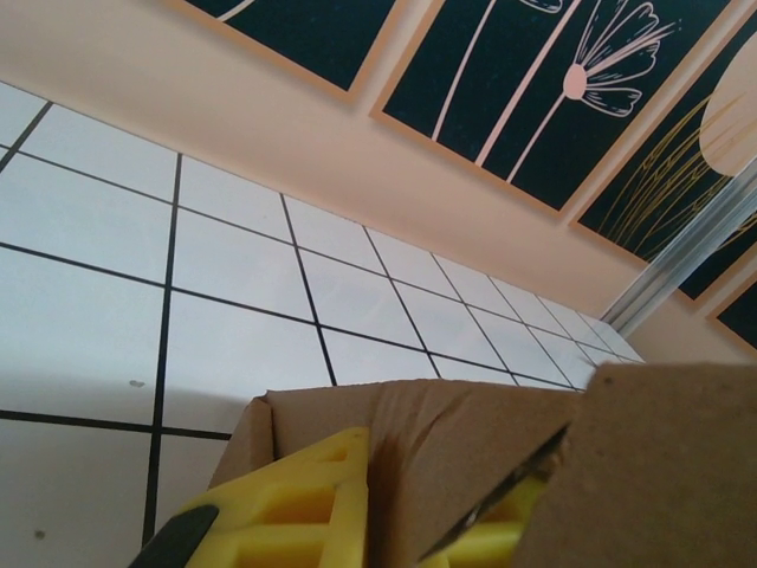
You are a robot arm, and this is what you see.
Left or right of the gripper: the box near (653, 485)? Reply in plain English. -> To grasp the box near (653, 485), the jaws have to slide right.
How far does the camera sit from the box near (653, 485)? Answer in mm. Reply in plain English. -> The box near (653, 485) has a depth from the camera of 38 mm.
